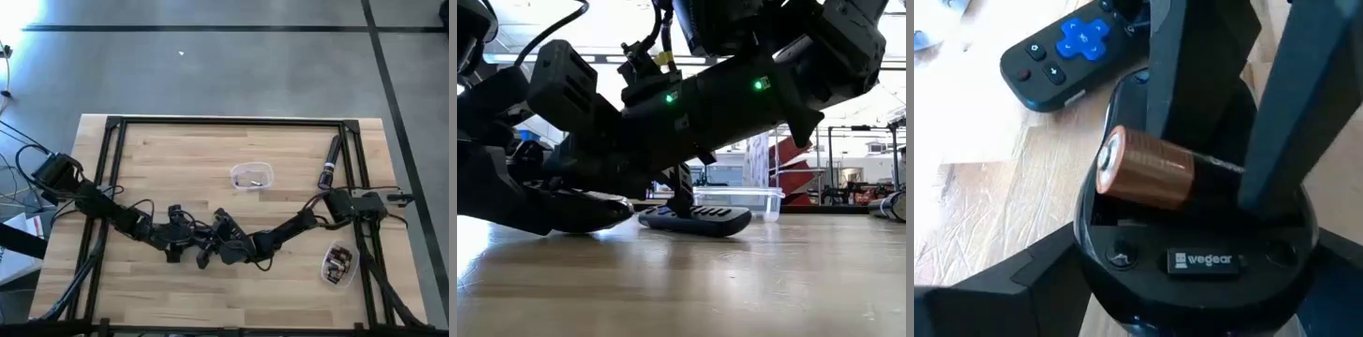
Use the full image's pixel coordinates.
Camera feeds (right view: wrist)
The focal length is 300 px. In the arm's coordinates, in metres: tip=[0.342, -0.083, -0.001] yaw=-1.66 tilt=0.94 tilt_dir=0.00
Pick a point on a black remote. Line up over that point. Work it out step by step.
Black remote: at (1066, 56)
Where the gripper would land: (1184, 223)
Offset right in the picture ≈ -0.055 m
Offset up in the picture ≈ 0.087 m
Picture right, in the arm's axes = (cos(yaw), sin(yaw)) = (cos(-1.66), sin(-1.66)) = (-0.089, -0.996)
Picture up, in the arm's axes = (-sin(yaw), cos(yaw)) = (0.996, -0.089)
Move = offset right · picture right + offset up · picture up = -0.055 · (-0.089, -0.996) + 0.087 · (0.996, -0.089) = (0.092, 0.047) m
New position = tip + move = (0.342, -0.083) + (0.092, 0.047) = (0.434, -0.036) m
Length of the move = √(0.092² + 0.047²) = 0.103 m
Lined up before the move (within 0.02 m)? 0.103 ≥ 0.02, so no
